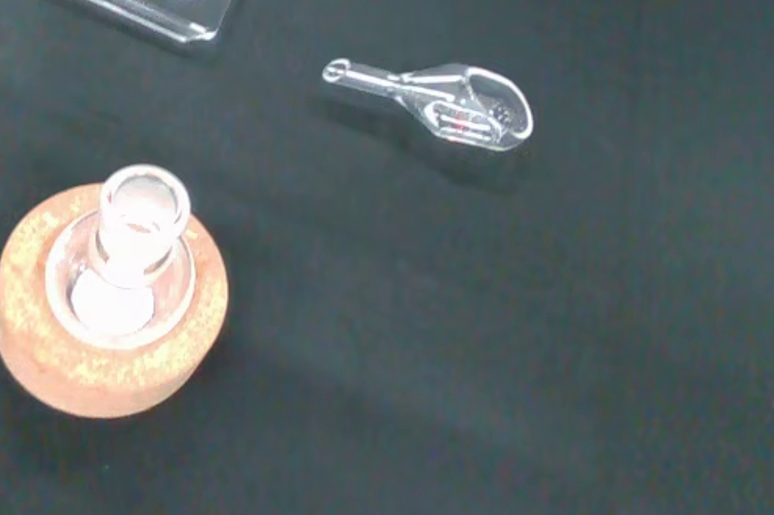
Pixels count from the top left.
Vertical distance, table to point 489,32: 0.000 meters
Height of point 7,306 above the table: 0.037 meters
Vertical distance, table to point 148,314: 0.042 meters
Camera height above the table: 0.341 meters
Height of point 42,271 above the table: 0.037 meters
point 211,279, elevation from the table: 0.035 meters
